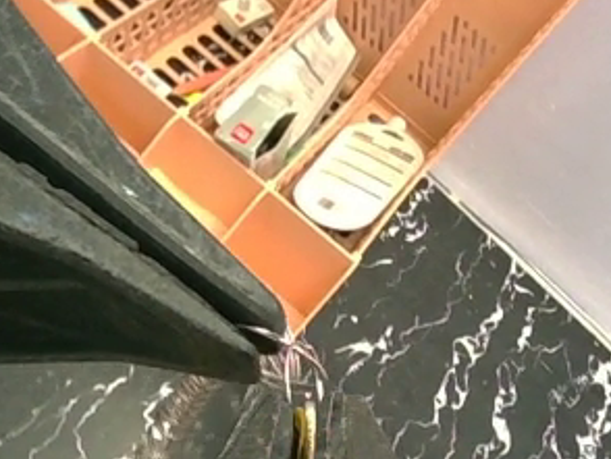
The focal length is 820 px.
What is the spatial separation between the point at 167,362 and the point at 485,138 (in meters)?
0.68

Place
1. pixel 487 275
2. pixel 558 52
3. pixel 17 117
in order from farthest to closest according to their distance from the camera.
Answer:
pixel 487 275 → pixel 558 52 → pixel 17 117

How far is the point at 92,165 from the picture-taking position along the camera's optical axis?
0.14m

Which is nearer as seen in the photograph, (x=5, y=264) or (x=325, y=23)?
(x=5, y=264)

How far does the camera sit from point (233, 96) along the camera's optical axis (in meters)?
0.67

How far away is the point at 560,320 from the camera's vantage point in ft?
2.54

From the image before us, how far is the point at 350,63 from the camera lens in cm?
78.5

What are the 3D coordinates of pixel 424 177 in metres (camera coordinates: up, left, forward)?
(0.049, -0.117, 0.801)

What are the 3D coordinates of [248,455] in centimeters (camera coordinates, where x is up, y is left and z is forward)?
(-3.1, 0.8, 10.9)

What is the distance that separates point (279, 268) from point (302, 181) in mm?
90

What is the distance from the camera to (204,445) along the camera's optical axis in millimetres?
556

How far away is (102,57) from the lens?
1.931 ft

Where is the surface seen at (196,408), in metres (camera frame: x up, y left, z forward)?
(-0.126, 0.076, 0.569)

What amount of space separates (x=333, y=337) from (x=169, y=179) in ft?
0.58

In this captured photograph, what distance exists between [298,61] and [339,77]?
55 mm

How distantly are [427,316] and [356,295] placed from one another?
0.07m

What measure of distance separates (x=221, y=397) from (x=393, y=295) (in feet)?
0.63

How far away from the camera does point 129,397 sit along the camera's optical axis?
55.3 cm

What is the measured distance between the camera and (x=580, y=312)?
795mm

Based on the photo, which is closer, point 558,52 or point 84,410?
point 84,410

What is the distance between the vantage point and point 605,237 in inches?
30.29

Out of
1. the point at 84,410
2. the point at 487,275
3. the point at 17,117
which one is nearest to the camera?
the point at 17,117

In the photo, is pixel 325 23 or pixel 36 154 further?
pixel 325 23
